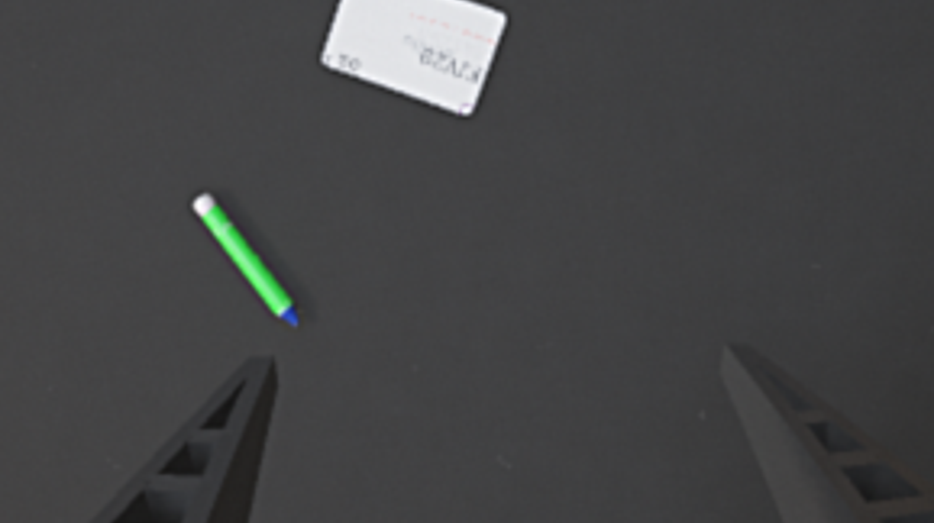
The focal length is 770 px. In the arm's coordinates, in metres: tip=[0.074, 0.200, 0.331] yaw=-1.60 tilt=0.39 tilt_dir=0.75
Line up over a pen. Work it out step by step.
Pen: pixel (247, 259)
Going straight down, the gripper lands at: (609, 209)
Gap right in the picture ~ -0.196 m
Gap up in the picture ~ -0.028 m
Picture right, in the arm's axes = (cos(yaw), sin(yaw)) = (cos(-1.60), sin(-1.60)) = (-0.029, -1.000)
Picture up, in the arm's axes = (-sin(yaw), cos(yaw)) = (1.000, -0.029)
Move = gap right * picture right + gap up * picture up = -0.196 * (-0.029, -1.000) + (-0.028) * (1.000, -0.029) = (-0.022, 0.197) m
Goal = tip + move = (0.074, 0.200) + (-0.022, 0.197) = (0.052, 0.397) m
Distance to move = sqrt((-0.022)**2 + 0.197**2) = 0.198 m
Lined up already (within 0.02 m)? 0.198 >= 0.02, so no
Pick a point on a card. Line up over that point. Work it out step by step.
Card: pixel (415, 40)
Going straight down, the gripper lands at: (609, 209)
Gap right in the picture ~ -0.098 m
Gap up in the picture ~ 0.087 m
Picture right, in the arm's axes = (cos(yaw), sin(yaw)) = (cos(-1.60), sin(-1.60)) = (-0.029, -1.000)
Picture up, in the arm's axes = (-sin(yaw), cos(yaw)) = (1.000, -0.029)
Move = gap right * picture right + gap up * picture up = -0.098 * (-0.029, -1.000) + 0.087 * (1.000, -0.029) = (0.090, 0.095) m
Goal = tip + move = (0.074, 0.200) + (0.090, 0.095) = (0.164, 0.295) m
Distance to move = sqrt(0.090**2 + 0.095**2) = 0.131 m
Lined up already (within 0.02 m)? 0.131 >= 0.02, so no
